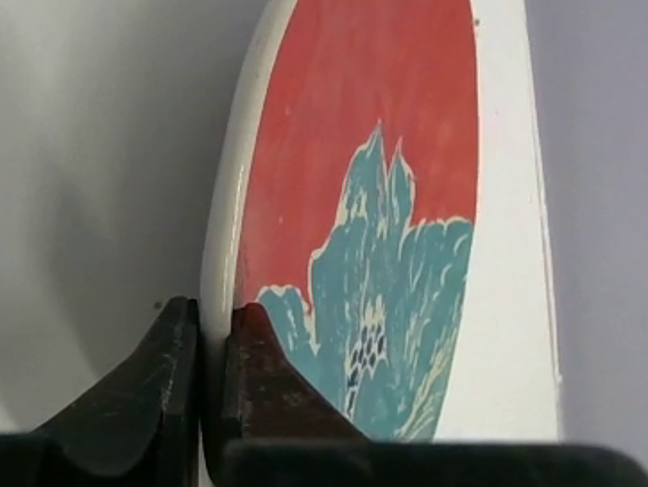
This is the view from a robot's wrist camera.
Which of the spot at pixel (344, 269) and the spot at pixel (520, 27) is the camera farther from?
the spot at pixel (520, 27)
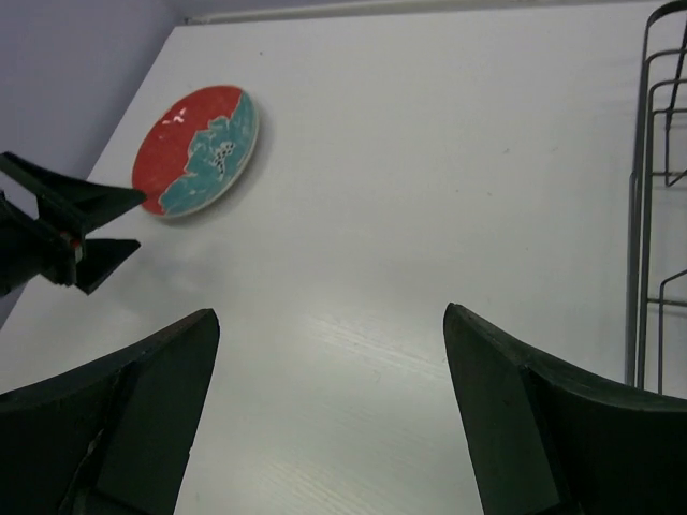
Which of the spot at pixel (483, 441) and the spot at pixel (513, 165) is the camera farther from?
the spot at pixel (513, 165)
